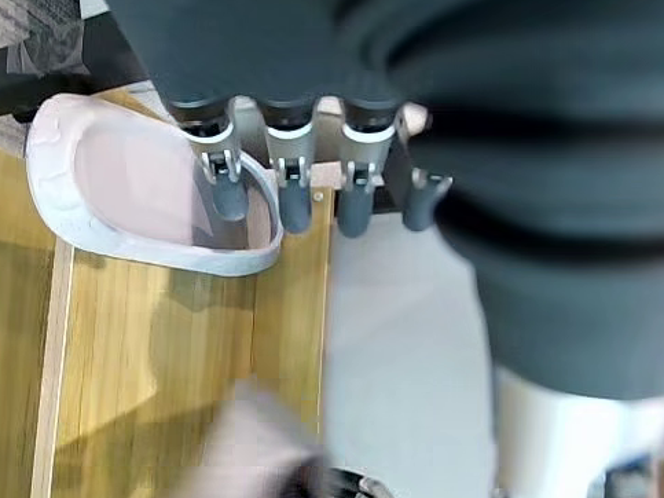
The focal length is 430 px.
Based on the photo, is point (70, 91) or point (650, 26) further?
point (70, 91)

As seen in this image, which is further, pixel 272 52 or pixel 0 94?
pixel 0 94

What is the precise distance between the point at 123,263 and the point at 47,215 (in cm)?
5.9

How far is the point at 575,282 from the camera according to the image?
0.062 metres

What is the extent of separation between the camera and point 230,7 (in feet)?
0.215

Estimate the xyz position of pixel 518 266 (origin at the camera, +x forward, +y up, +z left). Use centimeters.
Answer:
(6.6, -0.3, -2.9)

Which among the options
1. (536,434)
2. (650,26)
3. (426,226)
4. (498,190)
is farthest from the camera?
(426,226)

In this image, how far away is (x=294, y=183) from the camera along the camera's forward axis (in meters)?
0.148

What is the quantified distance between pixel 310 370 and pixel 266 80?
0.327 m

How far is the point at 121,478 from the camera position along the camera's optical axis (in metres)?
0.252

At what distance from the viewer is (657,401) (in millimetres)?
79

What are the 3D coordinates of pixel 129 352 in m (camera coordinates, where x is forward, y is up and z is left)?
(0.262, -0.064, 0.122)

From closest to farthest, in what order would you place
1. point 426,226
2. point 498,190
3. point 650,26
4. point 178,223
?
point 650,26 → point 498,190 → point 426,226 → point 178,223

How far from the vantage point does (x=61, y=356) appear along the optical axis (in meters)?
0.225

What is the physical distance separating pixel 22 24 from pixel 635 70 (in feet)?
2.591

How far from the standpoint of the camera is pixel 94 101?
219mm

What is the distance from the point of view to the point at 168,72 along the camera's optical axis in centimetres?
8.3

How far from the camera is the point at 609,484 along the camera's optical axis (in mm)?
115

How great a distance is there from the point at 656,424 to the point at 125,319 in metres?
0.260

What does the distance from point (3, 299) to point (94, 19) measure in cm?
25.8

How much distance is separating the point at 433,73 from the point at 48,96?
236 mm

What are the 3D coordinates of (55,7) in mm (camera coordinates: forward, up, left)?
(676, 344, 396)

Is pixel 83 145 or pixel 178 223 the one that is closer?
pixel 83 145
